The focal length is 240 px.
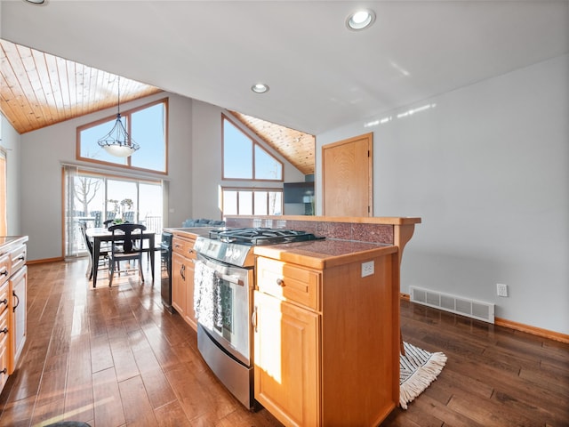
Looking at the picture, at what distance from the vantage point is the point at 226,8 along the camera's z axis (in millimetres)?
1564

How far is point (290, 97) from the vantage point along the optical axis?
2.85 metres

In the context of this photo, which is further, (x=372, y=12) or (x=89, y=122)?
(x=89, y=122)

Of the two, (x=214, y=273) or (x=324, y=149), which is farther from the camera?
(x=324, y=149)

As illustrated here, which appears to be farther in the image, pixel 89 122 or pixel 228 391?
pixel 89 122

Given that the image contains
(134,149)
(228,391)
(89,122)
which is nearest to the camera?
(228,391)

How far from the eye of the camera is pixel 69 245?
5414mm

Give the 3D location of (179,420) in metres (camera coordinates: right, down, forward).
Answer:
(-0.54, 1.06, 1.25)

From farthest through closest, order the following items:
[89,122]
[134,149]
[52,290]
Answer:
1. [89,122]
2. [134,149]
3. [52,290]

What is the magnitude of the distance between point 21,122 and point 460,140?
277 inches

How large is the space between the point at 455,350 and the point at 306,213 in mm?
6427

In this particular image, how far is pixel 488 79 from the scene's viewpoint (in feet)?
7.83

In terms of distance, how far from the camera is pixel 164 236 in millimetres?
2607

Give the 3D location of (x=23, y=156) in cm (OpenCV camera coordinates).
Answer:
(-527, -116, 495)

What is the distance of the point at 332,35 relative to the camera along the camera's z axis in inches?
71.2

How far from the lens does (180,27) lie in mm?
1725

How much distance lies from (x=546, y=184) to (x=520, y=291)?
38.1 inches

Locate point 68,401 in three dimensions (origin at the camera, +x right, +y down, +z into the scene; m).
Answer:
(-1.22, 1.07, 1.39)

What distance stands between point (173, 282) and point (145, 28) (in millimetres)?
2158

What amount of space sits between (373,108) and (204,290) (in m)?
2.85

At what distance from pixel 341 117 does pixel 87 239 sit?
426cm

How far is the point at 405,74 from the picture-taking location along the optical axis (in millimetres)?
2326

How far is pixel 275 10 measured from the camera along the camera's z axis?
1582 millimetres
